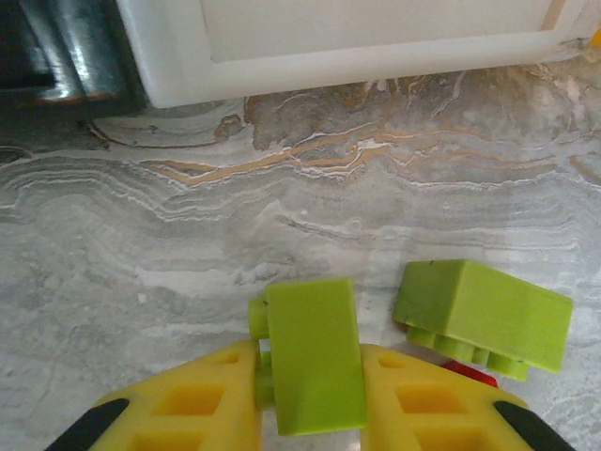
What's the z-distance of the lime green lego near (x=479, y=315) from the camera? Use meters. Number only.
0.087

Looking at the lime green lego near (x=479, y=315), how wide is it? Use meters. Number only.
0.023

